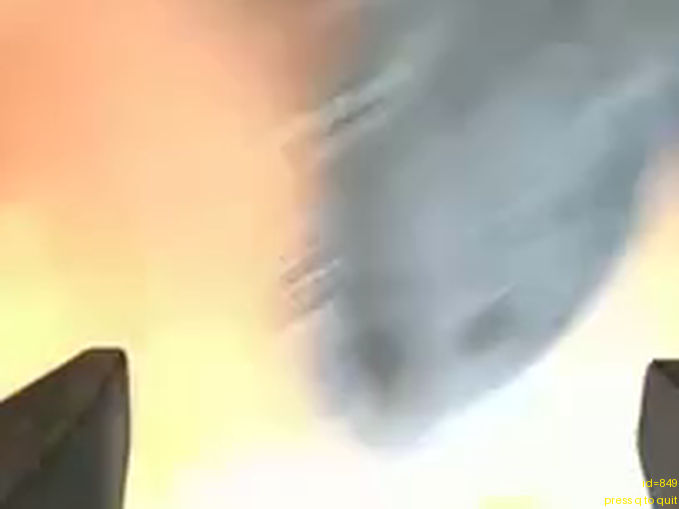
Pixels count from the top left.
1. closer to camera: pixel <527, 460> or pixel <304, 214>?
Pixel <304, 214>.
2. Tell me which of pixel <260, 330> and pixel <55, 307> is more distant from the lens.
Pixel <260, 330>.
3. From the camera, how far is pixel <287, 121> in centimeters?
Roughly 24.7cm.
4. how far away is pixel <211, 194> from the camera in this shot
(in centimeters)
Roughly 23.0cm.
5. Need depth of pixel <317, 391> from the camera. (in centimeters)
Roughly 24.6cm.
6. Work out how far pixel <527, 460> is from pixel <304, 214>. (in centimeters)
Roughly 9.9cm.
